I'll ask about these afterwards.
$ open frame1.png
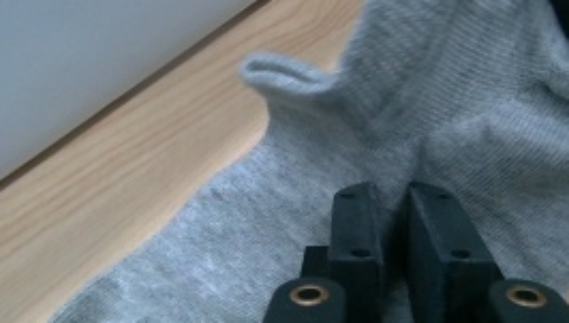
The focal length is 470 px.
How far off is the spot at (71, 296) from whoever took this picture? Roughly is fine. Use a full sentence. From the viewpoint of this photo, the spot at (71, 296) is 12 centimeters away.
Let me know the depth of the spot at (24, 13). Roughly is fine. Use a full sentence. The distance from the camera to the spot at (24, 13) is 13 centimeters.
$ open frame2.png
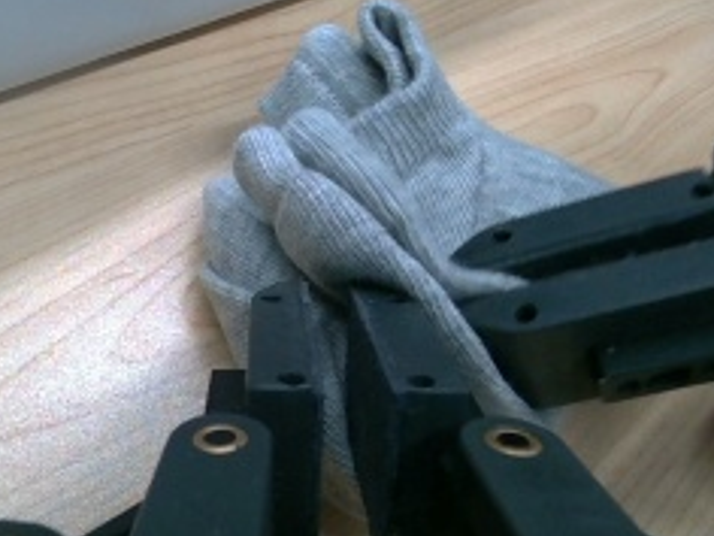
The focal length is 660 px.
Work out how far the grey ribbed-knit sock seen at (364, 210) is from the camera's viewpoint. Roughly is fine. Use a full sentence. The grey ribbed-knit sock seen at (364, 210) appears at a camera distance of 10 centimeters.
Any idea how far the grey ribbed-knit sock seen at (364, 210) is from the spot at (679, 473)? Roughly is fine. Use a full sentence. The segment joining the grey ribbed-knit sock seen at (364, 210) and the spot at (679, 473) has a length of 9 centimeters.
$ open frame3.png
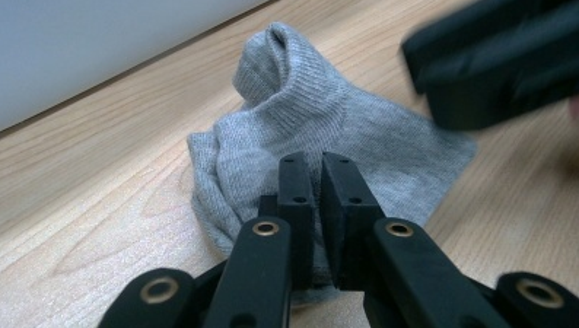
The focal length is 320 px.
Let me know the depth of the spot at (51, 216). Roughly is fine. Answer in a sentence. The distance between the camera and the spot at (51, 216) comes out to 11 centimeters.
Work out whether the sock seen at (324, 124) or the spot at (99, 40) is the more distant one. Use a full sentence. Given the sock seen at (324, 124) and the spot at (99, 40), the farther one from the lens is the spot at (99, 40).
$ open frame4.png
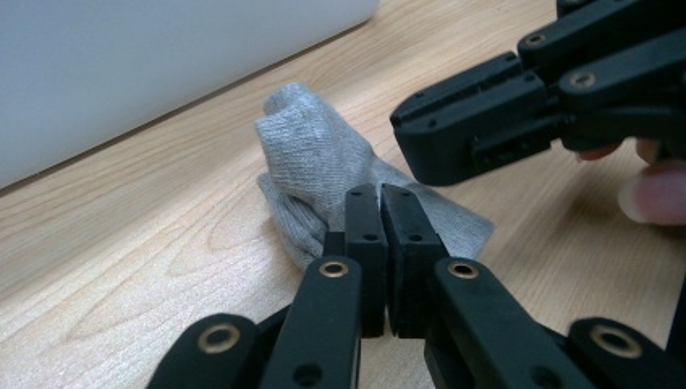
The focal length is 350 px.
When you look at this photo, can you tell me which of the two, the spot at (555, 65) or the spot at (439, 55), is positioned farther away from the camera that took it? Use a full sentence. In terms of distance to the camera, between the spot at (555, 65) and the spot at (439, 55) the larger belongs to the spot at (439, 55).
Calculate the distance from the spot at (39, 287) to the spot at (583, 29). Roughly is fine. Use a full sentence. A straight line from the spot at (39, 287) to the spot at (583, 29) would be 18 centimeters long.
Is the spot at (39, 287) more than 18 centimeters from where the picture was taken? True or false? false
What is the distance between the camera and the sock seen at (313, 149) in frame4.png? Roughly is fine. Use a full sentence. The sock seen at (313, 149) in frame4.png sits 9 centimeters from the camera.
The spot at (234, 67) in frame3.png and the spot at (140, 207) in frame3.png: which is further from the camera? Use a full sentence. Between the spot at (234, 67) in frame3.png and the spot at (140, 207) in frame3.png, the object deeper in the scene is the spot at (234, 67) in frame3.png.
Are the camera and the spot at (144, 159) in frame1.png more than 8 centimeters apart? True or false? true
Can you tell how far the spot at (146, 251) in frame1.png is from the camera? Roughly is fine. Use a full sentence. From the look of it, the spot at (146, 251) in frame1.png is 12 centimeters from the camera.
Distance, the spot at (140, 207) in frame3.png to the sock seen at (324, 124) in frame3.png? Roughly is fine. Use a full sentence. The distance of the spot at (140, 207) in frame3.png from the sock seen at (324, 124) in frame3.png is about 7 centimeters.
